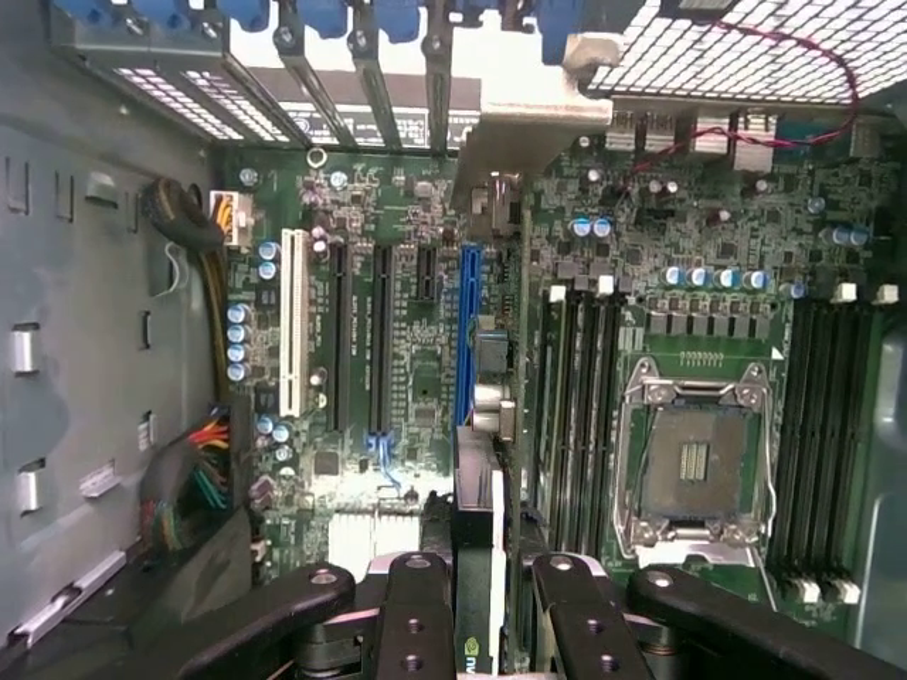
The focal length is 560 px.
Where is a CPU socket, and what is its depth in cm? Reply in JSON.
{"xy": [695, 495], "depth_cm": 27.9}
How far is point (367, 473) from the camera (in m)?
0.28
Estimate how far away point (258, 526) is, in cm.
27.2
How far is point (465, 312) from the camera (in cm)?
26.4
